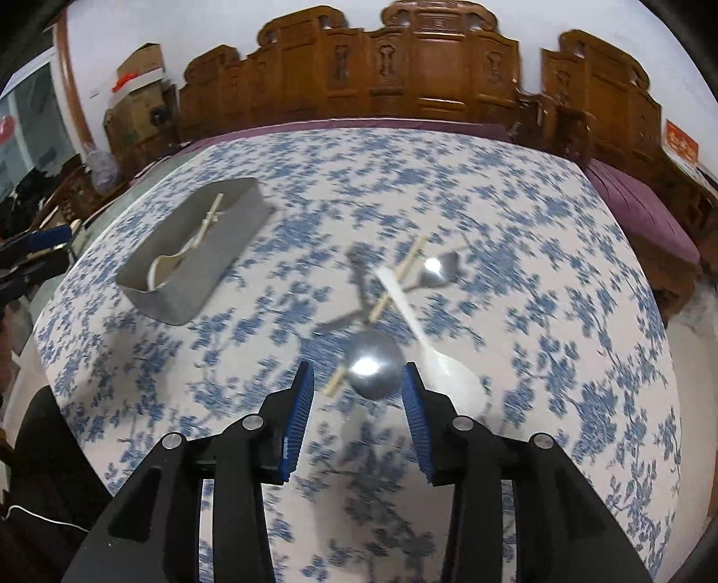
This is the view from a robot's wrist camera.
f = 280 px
[request] Can you tell how much farther the camera is from pixel (251,407) than from pixel (259,475)?
[reply] ~12.3 centimeters
[request] In the actual world, pixel (251,407) is how far from pixel (259,475)?
[reply] ~13.6 centimeters
[request] What is the depth value of pixel (312,195)?
[reply] ~37.5 centimeters
[request] Find the depth of pixel (225,415).
[reply] ~18.3 centimeters
[request] In terms of depth, which comes first from the camera: pixel (207,238) or pixel (373,203)?
[reply] Pixel (207,238)
[request] Checking: how far is pixel (149,343) from my camera right now?
[reply] ~23.3 centimeters
[request] How far off is pixel (373,203) from pixel (312,195)?
[reply] ~9.6 centimeters
